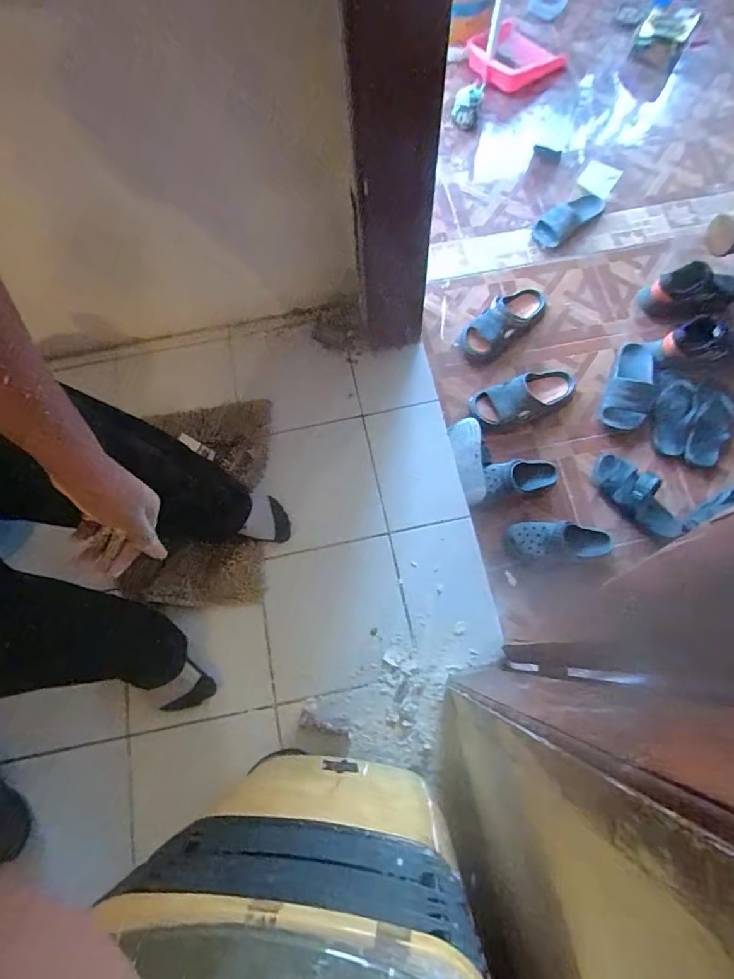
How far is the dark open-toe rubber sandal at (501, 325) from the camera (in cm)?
141.5
